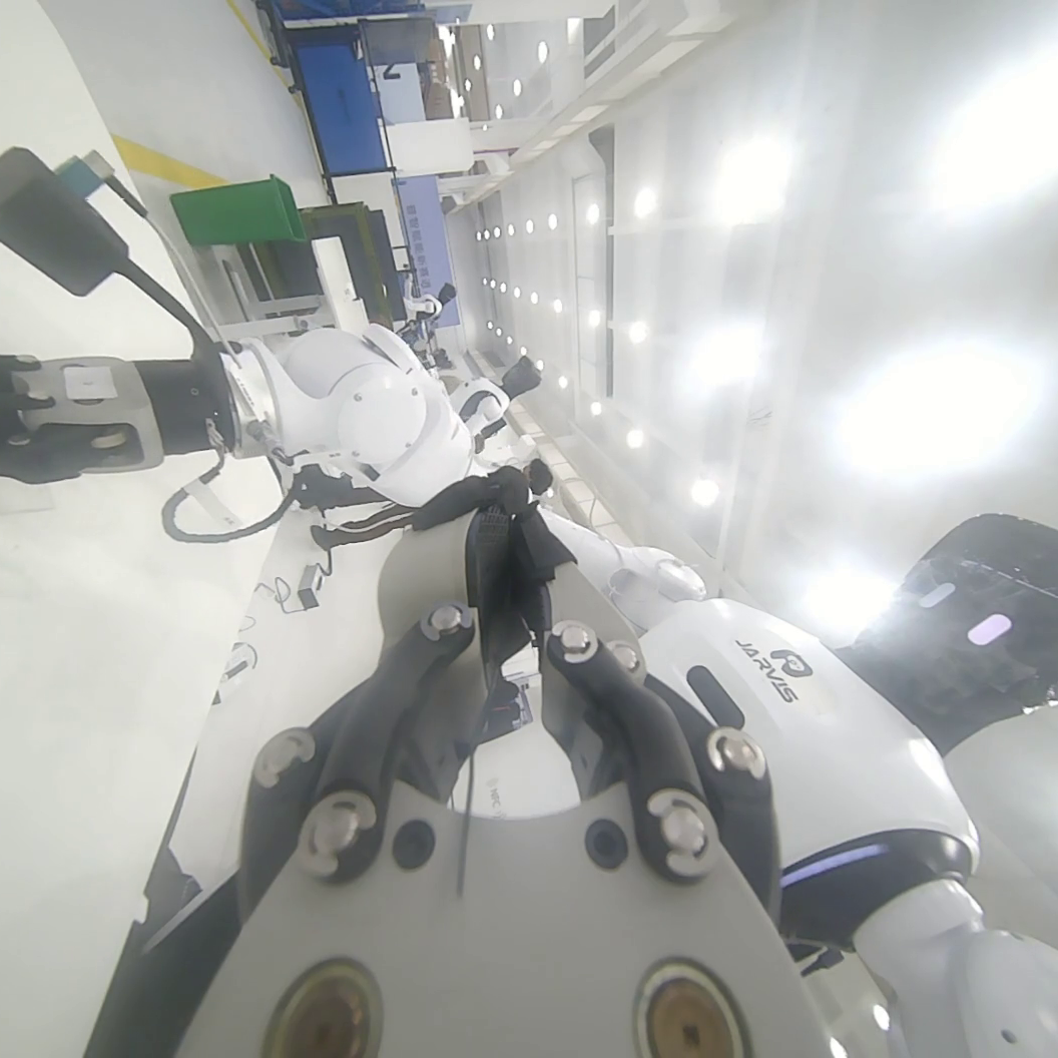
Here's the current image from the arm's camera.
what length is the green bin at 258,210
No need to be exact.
53 cm.
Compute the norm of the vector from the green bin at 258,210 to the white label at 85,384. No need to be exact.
239 cm.
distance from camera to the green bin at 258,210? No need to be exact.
199 cm.
